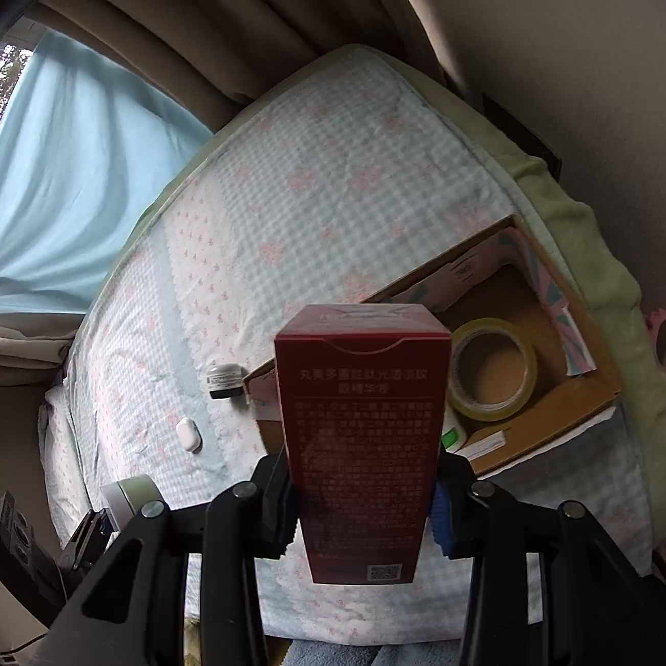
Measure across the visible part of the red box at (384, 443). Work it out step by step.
Actual size: about 4.0 cm
Edge pixels: (286, 443), (439, 443)
Apparent size = 439 - 286 = 153 px
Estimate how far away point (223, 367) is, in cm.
42.3
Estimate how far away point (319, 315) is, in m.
0.090
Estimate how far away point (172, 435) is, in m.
0.528
